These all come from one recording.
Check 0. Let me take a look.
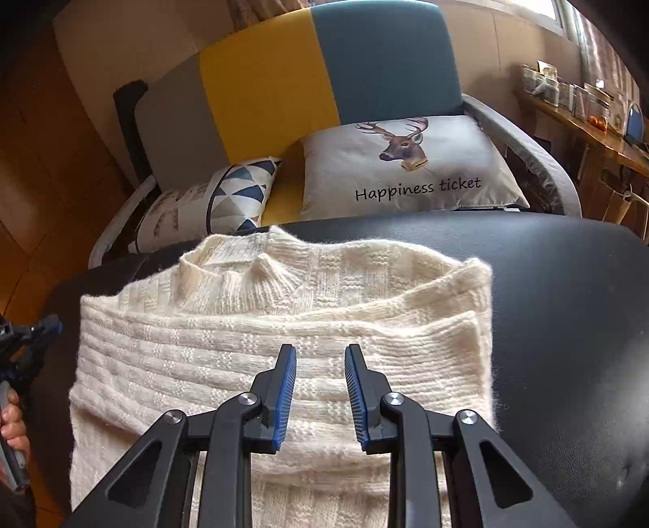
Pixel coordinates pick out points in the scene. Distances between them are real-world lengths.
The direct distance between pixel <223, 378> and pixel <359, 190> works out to 17.9 in.
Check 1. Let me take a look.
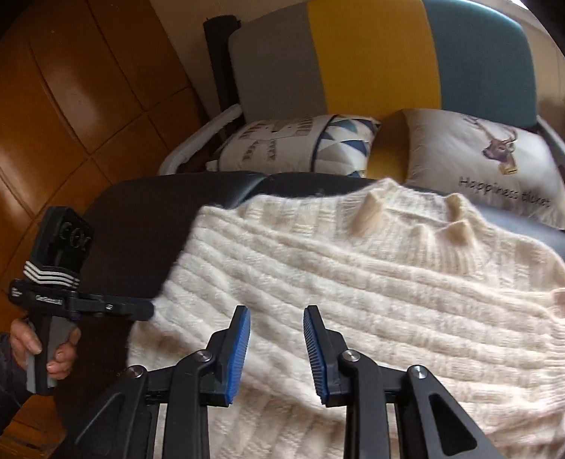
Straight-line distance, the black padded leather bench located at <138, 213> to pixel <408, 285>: 19.3 in.
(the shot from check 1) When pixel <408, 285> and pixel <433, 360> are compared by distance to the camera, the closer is pixel <433, 360>.
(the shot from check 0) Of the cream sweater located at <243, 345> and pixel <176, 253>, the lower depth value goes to the cream sweater located at <243, 345>.
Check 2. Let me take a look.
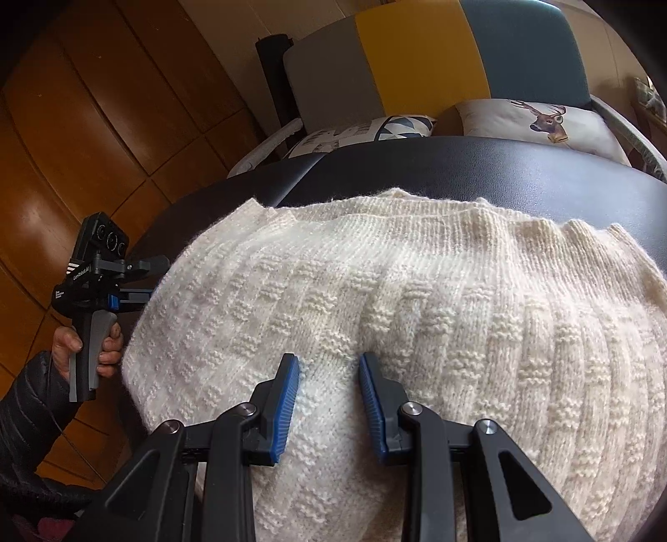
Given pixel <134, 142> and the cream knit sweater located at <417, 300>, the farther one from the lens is pixel <134, 142>.
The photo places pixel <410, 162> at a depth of 11.5 in.
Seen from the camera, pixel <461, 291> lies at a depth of 4.4 in.
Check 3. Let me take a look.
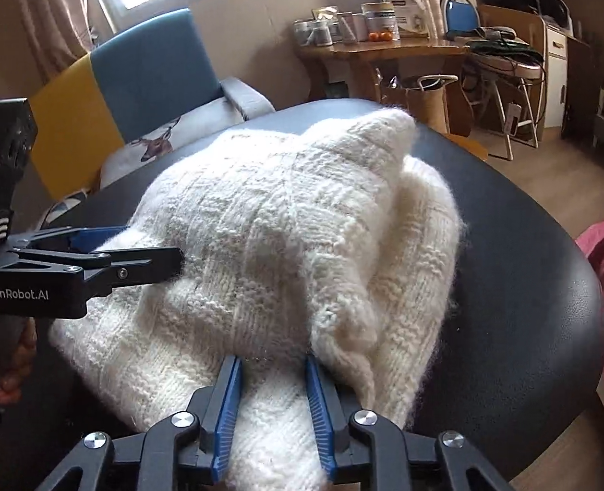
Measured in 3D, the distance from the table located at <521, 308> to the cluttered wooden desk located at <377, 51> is 34.0 in.
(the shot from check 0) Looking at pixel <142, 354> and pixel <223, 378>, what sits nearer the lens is pixel <223, 378>.
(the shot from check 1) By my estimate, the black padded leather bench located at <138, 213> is 16.6 in from the camera.
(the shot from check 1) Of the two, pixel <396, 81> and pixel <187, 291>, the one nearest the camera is pixel <187, 291>.
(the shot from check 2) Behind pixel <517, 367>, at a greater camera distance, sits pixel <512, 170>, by 5.0 in.
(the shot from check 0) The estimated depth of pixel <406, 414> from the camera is 2.6 in.
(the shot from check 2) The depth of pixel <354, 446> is 3.6 in.
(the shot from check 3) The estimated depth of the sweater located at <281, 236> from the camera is 5.0 in.
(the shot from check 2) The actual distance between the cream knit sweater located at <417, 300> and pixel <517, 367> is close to 2.3 in.
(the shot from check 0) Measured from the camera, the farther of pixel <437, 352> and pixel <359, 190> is pixel <359, 190>.
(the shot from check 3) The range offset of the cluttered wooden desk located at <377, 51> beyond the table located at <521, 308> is 23.1 in.
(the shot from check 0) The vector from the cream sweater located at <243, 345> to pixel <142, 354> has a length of 4.5 in.
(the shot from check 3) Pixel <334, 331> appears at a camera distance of 3.9 in.
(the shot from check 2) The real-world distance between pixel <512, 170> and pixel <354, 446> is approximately 11.9 in.
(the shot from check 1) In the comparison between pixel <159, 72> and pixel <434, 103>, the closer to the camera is pixel <434, 103>.
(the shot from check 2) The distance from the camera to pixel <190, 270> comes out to 7.7 in.
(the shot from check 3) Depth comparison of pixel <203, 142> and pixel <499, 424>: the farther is pixel <203, 142>.
